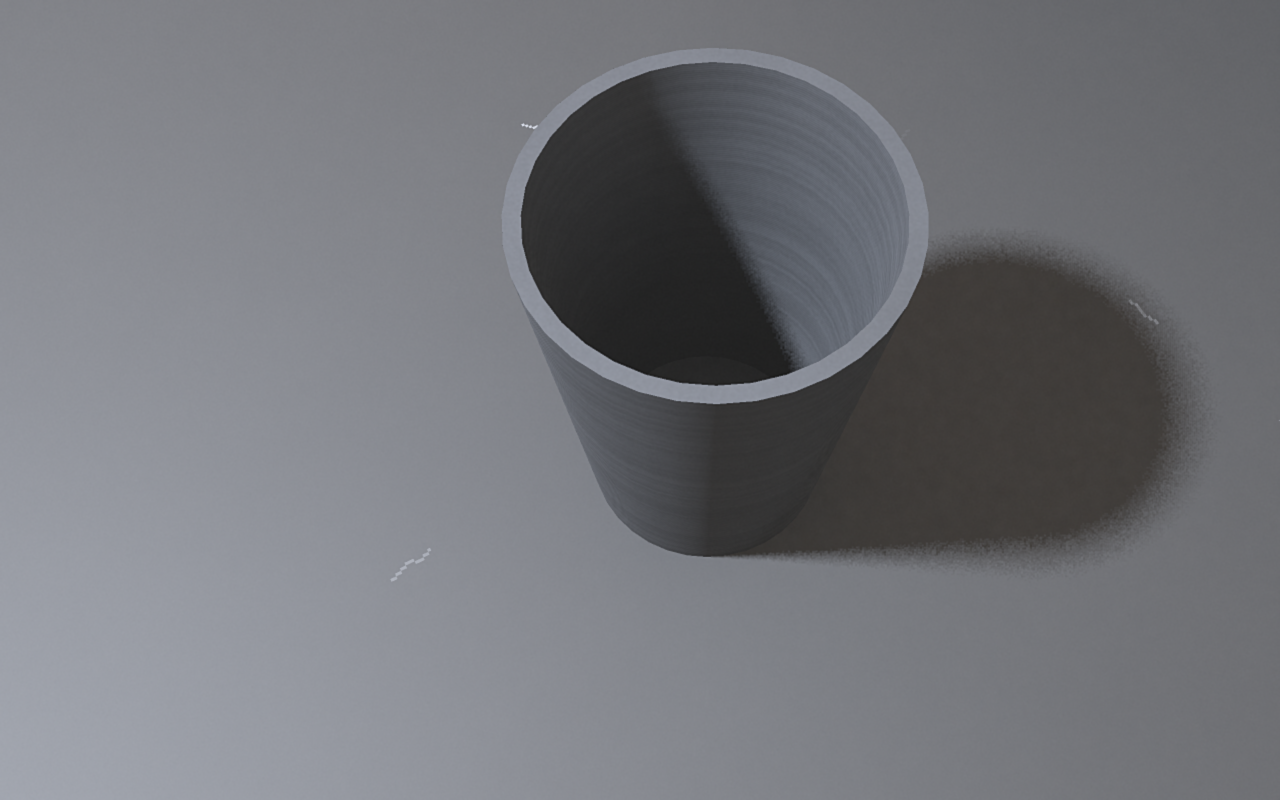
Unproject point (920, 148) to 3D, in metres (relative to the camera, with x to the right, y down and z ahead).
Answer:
(0.064, -0.058, 0.347)

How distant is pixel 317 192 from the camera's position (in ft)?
1.132

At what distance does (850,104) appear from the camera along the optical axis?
0.245 metres

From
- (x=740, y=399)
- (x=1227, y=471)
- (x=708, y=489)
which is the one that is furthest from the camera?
(x=1227, y=471)

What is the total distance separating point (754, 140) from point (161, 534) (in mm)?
145

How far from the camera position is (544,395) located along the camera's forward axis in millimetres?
320

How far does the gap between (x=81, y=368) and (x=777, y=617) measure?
15.8 cm

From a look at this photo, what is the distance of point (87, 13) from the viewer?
37.2cm

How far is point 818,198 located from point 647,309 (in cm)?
4.9

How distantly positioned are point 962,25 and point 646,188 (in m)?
0.130

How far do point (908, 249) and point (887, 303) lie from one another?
0.010 metres

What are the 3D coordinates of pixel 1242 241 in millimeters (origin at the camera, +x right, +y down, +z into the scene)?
(133, -35, 333)

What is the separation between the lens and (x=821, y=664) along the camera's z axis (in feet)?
0.955

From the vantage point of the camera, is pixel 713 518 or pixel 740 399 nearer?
pixel 740 399

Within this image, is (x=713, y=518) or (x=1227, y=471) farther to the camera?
(x=1227, y=471)

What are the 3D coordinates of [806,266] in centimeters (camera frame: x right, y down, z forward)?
(3.1, -2.5, 28.1)

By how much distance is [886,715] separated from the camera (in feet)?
0.939

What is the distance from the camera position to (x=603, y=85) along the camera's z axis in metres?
0.248

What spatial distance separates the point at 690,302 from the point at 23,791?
158 mm

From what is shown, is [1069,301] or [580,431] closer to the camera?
[580,431]

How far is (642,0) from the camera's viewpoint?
369mm

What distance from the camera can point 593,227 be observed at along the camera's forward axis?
0.885 feet

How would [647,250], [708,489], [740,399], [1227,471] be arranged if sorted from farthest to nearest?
1. [1227,471]
2. [647,250]
3. [708,489]
4. [740,399]
